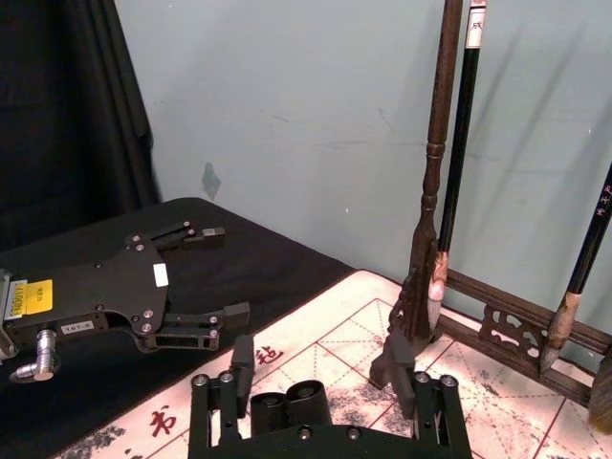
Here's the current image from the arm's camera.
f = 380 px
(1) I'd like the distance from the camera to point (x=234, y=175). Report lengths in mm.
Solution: approximately 652 millimeters
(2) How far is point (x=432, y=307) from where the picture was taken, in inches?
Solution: approximately 11.9 inches
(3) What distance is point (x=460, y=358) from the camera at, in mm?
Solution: approximately 356 millimeters
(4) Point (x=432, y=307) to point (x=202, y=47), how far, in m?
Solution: approximately 0.539 meters
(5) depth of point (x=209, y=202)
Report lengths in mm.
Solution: approximately 691 millimeters
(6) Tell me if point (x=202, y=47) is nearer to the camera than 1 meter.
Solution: yes
